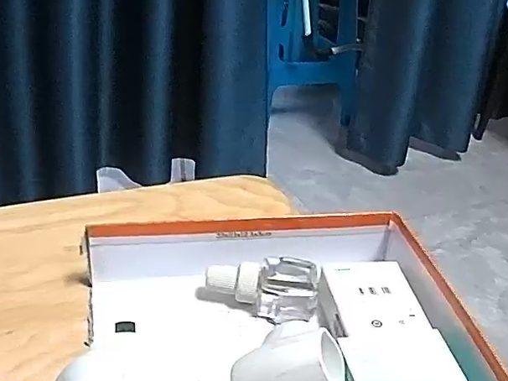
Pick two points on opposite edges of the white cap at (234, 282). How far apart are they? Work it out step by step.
True size ≈ 4.1 cm
Opposite edges: (204, 280), (258, 284)
Size in the image = √((258 - 204)² + (284 - 280)²) = 54 px
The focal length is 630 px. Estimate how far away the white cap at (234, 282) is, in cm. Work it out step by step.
Depth = focal length × true size / size in the image = 630 × 4.1 / 54 = 47.8 cm
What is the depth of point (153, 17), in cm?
110.7
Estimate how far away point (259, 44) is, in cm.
116.8
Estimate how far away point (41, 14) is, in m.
1.01
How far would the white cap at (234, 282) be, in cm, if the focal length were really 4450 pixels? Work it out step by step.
Depth = focal length × true size / size in the image = 4450 × 4.1 / 54 = 337.9 cm
